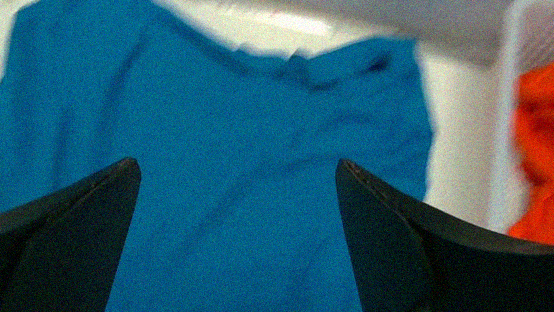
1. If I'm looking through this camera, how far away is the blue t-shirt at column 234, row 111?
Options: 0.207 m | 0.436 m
0.436 m
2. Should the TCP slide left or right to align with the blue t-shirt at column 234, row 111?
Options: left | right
left
